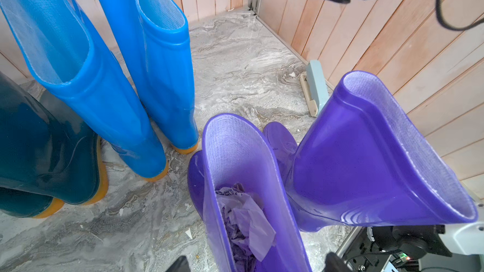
<question>What direction, left or right, puts the gripper in line with the purple rubber boot at pixel [364, 173]? Tell me briefly.</question>
<answer>Easy: right.</answer>
